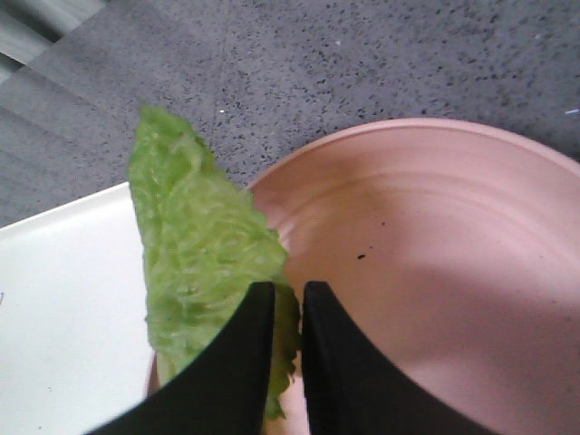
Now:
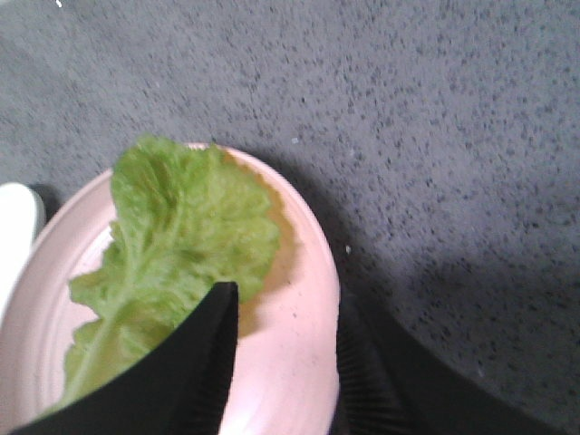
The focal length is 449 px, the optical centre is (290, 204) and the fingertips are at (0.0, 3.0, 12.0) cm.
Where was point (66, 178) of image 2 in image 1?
[226, 164]
